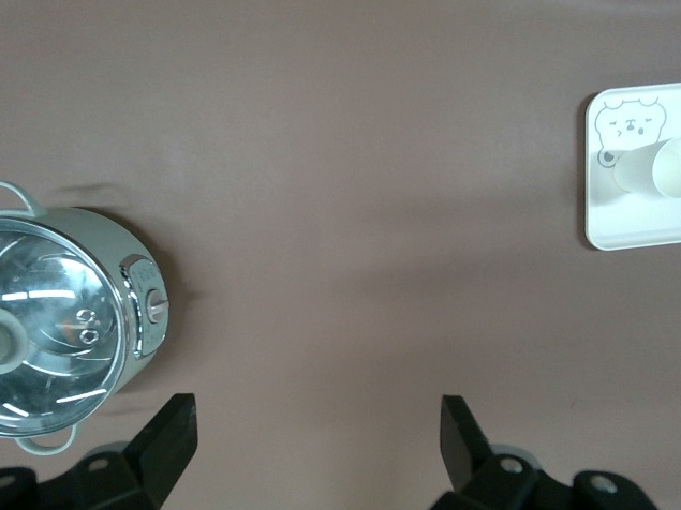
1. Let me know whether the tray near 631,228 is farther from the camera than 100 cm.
no
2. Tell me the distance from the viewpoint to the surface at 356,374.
60.9 cm or so.
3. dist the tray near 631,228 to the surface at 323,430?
roughly 54.0 cm
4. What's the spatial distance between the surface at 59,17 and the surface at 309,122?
The distance is about 33.0 cm.
